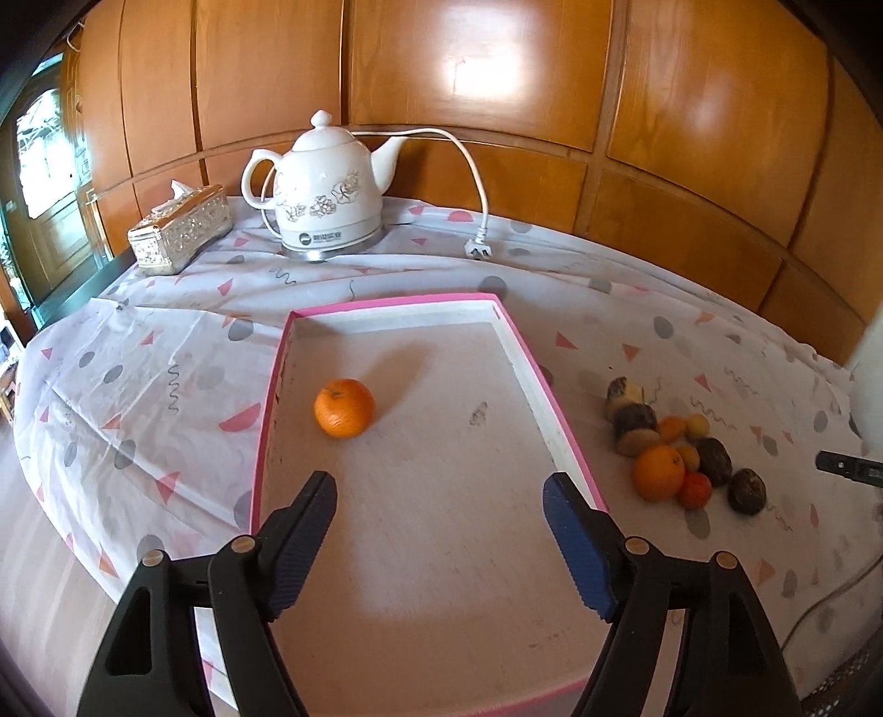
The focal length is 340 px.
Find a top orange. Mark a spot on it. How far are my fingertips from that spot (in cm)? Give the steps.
Where the fingertips would meet: pixel (437, 472), depth ≈ 13.1 cm
Top orange: pixel (345, 404), depth ≈ 20.2 cm
Forward = object depth − fingertip depth = 20.2 − 13.1 = 7.1 cm
Right of the fingertips ≈ -5.7 cm
Down from the fingertips ≈ -2.2 cm
Distance = √(forward² + right² + down²) = √(7.1² + (-5.7)² + (-2.2)²) = 9.4 cm
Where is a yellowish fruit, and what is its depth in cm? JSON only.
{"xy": [697, 424], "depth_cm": 23.7}
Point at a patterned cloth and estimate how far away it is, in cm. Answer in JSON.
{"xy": [179, 471], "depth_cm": 19.1}
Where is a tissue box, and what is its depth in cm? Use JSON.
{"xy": [166, 240], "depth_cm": 36.2}
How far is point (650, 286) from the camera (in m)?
0.39
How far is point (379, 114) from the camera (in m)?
0.39
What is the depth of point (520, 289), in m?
0.34
